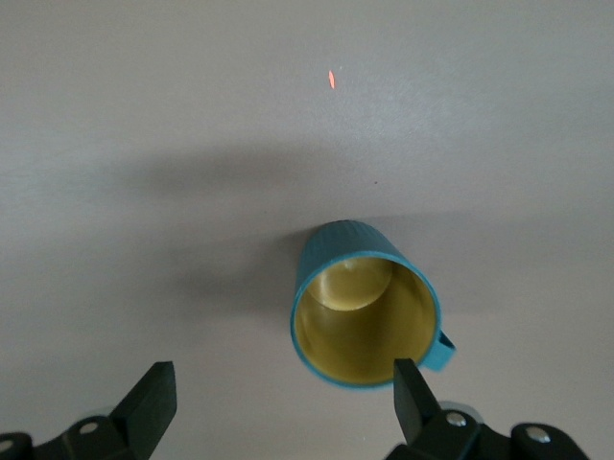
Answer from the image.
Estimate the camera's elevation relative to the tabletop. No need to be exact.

roughly 28 cm

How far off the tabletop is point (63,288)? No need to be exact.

roughly 0 cm

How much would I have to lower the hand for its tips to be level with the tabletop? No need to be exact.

roughly 14 cm

